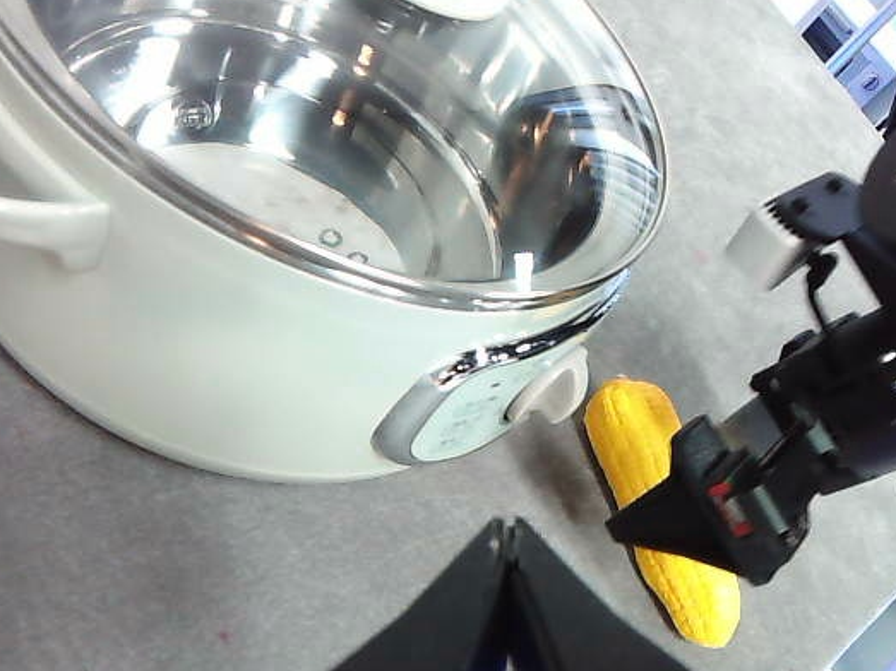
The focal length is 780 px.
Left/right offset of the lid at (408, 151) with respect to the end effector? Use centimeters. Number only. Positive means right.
-4.9
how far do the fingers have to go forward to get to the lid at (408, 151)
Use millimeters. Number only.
291
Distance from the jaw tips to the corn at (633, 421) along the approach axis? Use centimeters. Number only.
24.0
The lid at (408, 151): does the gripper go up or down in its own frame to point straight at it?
up
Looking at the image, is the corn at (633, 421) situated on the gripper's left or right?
right
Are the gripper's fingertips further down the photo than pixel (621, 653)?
no
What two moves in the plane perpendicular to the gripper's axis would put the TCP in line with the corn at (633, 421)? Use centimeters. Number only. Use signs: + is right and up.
[6.3, -7.9]
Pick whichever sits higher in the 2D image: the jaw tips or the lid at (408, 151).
the lid at (408, 151)
